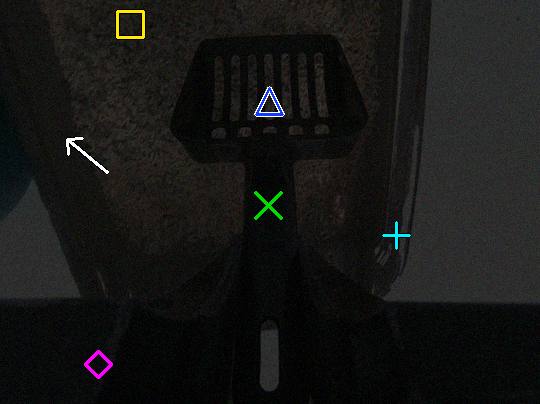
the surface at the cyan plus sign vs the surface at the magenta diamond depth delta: 193 mm
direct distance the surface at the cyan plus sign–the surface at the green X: 125 mm
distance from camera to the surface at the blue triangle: 206 mm
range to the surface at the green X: 137 mm
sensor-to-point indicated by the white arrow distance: 235 mm
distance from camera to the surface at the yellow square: 230 mm
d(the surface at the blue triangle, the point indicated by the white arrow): 149 mm
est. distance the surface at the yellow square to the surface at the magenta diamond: 258 mm
